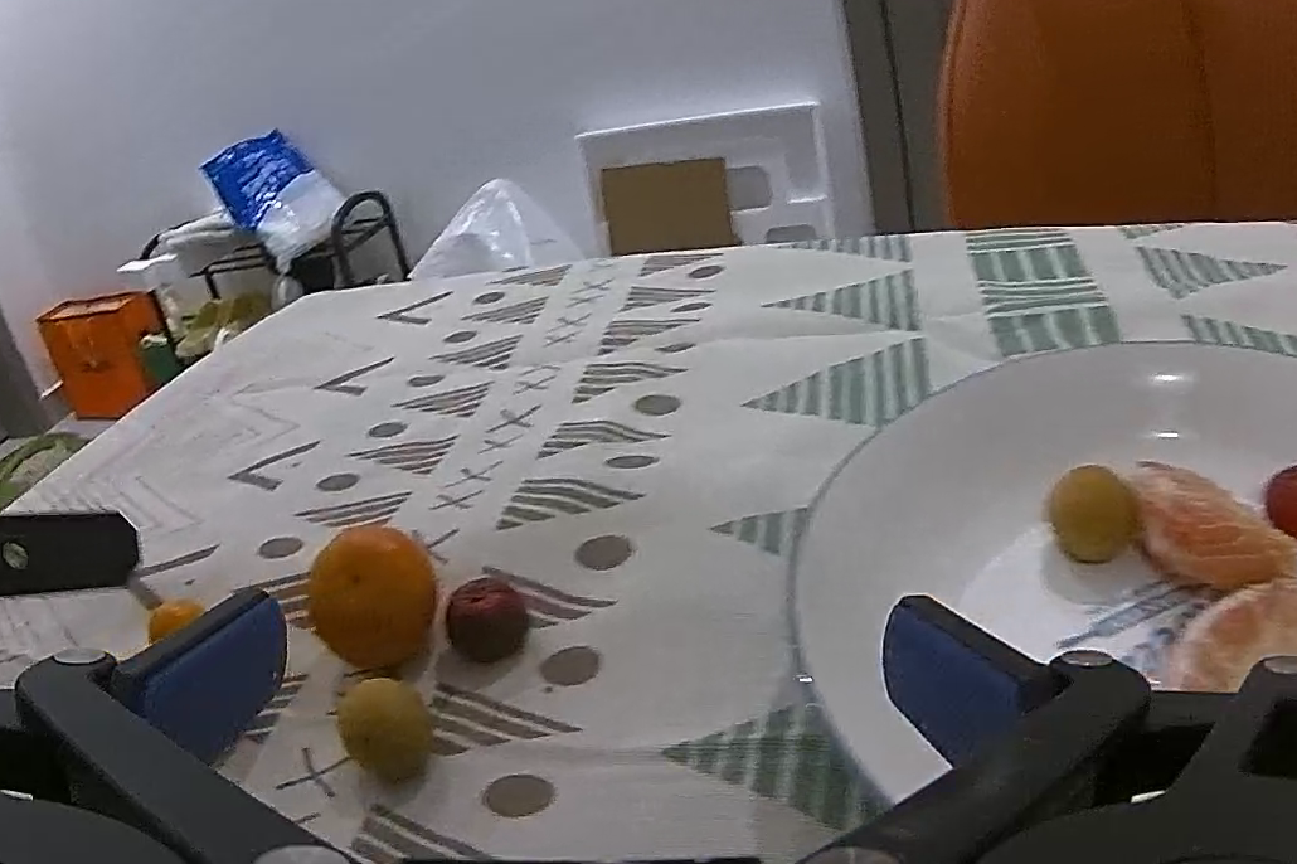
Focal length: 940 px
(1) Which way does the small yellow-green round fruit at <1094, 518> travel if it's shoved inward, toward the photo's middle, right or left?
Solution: left
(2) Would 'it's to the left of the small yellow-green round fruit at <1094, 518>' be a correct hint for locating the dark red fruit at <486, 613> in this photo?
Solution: yes
